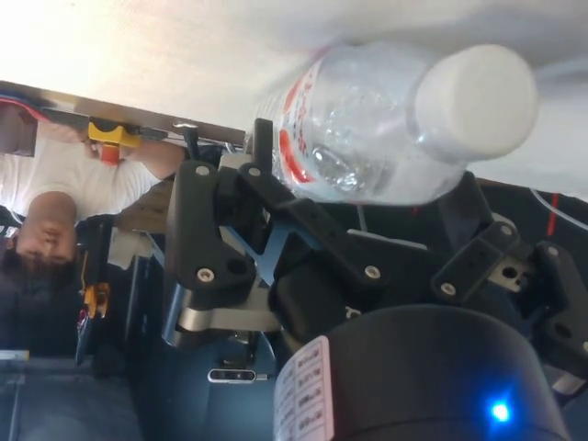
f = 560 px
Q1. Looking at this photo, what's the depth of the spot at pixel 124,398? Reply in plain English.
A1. The camera is separated from the spot at pixel 124,398 by 162.7 inches.

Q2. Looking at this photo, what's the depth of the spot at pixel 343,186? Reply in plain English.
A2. The camera is separated from the spot at pixel 343,186 by 8.4 inches.

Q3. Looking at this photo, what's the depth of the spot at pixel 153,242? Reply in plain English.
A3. The camera is separated from the spot at pixel 153,242 by 133.5 inches.

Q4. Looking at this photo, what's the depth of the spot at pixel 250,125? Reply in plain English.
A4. The camera is separated from the spot at pixel 250,125 by 20.4 inches.

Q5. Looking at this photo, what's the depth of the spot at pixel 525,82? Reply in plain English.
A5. The camera is separated from the spot at pixel 525,82 by 6.3 inches.

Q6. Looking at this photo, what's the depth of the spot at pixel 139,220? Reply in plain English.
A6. The camera is separated from the spot at pixel 139,220 by 130.0 inches.

